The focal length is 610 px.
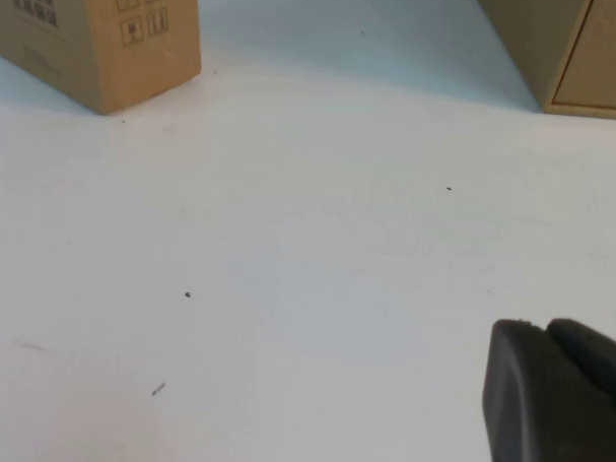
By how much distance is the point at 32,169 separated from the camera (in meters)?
0.358

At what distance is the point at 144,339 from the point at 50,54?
233 millimetres

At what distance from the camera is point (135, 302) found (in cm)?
28.4

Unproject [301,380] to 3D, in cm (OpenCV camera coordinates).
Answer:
(-0.3, 6.2, 25.6)

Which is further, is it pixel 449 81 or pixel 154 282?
pixel 449 81

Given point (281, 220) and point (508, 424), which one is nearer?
point (508, 424)

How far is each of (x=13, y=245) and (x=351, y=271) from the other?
16.9cm

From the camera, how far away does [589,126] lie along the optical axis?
16.86 inches

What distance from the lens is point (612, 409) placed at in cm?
8.6

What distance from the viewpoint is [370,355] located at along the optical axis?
0.268 meters

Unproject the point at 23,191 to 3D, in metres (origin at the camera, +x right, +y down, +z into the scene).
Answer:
(-0.157, -0.022, 0.342)

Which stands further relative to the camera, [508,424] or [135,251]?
[135,251]

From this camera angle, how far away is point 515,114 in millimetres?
436

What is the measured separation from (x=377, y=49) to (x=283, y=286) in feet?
0.930

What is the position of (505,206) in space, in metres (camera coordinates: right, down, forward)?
(0.113, -0.014, 0.354)

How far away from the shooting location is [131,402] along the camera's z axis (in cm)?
24.4

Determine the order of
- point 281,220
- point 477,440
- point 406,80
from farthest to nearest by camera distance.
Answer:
point 406,80
point 281,220
point 477,440

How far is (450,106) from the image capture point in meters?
0.441

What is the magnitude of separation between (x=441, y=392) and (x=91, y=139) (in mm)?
261

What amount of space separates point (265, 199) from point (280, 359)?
0.112 m

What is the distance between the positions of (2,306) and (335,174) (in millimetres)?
192

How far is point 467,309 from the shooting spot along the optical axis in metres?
0.292

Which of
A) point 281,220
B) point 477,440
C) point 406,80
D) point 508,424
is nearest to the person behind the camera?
point 508,424
